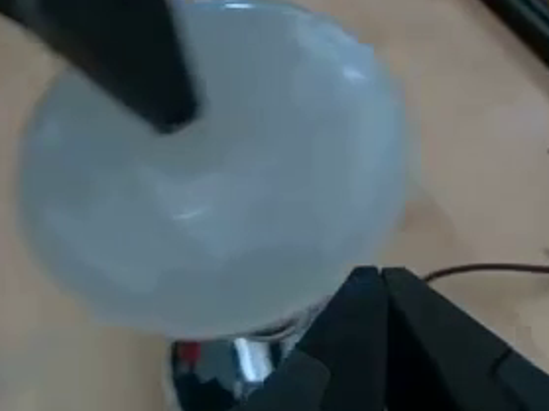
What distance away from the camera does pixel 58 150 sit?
0.174m

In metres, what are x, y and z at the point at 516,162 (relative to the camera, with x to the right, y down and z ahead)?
(0.138, -0.025, 0.358)

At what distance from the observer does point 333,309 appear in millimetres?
87

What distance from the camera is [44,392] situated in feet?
0.949

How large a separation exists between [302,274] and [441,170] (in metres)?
0.202

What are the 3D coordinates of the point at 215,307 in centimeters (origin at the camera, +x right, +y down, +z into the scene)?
(-1.6, 2.8, 17.8)

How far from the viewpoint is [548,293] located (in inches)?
12.08

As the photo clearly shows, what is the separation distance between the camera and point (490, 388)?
6.5cm

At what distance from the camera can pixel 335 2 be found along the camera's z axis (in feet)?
1.480

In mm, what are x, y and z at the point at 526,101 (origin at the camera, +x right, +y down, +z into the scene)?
(157, -65, 387)

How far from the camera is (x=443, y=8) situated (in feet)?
1.457

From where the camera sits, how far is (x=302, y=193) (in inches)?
7.20

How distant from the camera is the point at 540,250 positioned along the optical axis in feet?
1.055

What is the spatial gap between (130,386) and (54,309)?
56 millimetres

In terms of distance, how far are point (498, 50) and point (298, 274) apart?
304 millimetres

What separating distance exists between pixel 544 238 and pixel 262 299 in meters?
0.207

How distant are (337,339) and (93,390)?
0.237m

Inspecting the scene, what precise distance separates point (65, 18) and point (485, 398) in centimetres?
12.5
